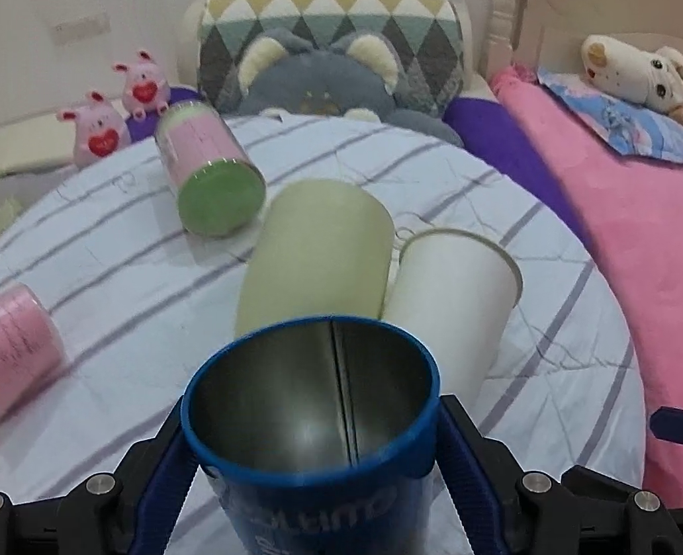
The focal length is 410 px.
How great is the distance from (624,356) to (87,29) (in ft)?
4.959

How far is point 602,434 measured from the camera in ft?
0.616

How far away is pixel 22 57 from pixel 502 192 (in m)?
1.613

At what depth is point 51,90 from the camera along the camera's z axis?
1.094 m

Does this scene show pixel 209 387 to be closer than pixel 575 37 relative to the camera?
Yes

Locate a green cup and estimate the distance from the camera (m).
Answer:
[317, 265], 0.187 m

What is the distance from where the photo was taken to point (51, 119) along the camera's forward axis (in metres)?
1.116

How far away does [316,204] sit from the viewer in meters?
0.208

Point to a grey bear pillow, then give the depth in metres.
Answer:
[324, 80], 0.795 metres

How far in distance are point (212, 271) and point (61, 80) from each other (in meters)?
1.390

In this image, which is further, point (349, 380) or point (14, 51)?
point (14, 51)

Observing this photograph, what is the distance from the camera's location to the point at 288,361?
12.0cm

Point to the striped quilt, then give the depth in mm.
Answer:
(113, 258), 278 mm

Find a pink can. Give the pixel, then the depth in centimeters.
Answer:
[4, 350], 16.3 centimeters

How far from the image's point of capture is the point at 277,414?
0.125 metres

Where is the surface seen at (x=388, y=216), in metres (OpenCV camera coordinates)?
(0.026, -0.034, 0.225)

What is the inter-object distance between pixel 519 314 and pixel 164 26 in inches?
49.12

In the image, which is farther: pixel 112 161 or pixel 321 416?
pixel 112 161

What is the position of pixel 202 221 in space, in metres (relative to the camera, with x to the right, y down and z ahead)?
(-0.098, -0.041, 0.277)

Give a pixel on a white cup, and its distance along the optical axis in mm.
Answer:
[449,298], 180 mm

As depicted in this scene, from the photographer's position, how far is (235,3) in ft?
2.821

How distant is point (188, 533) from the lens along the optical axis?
0.500 ft
